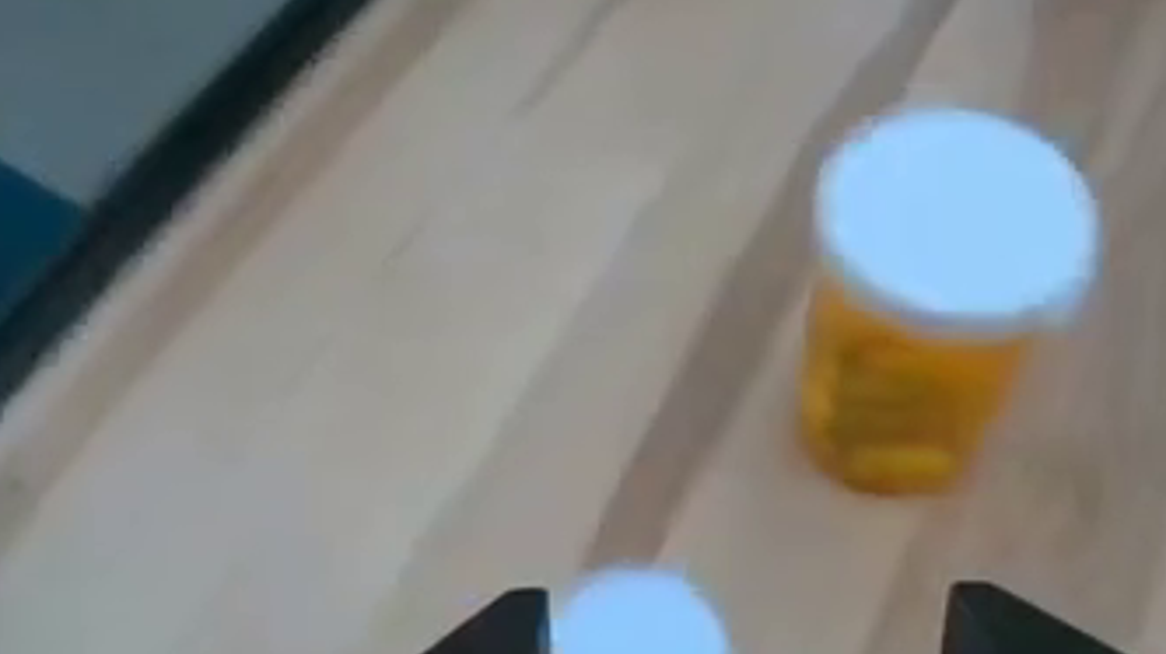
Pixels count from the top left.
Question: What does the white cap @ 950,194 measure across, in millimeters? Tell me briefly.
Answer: About 43mm.

